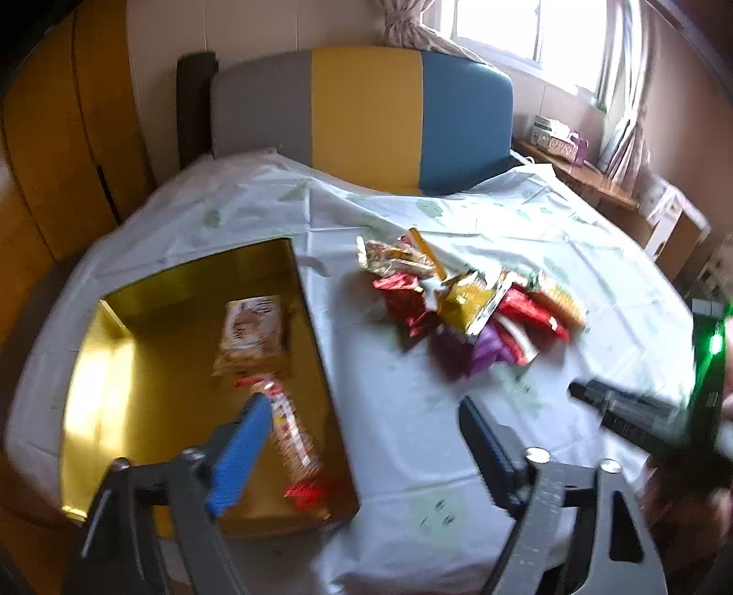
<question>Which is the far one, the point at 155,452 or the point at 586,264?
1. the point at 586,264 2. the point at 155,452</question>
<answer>1</answer>
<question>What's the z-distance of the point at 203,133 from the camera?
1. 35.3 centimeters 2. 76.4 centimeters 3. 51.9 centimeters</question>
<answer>2</answer>
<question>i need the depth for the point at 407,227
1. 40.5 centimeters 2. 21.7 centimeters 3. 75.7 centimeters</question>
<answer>1</answer>
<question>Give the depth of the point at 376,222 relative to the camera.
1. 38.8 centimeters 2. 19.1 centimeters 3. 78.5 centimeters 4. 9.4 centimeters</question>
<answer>1</answer>
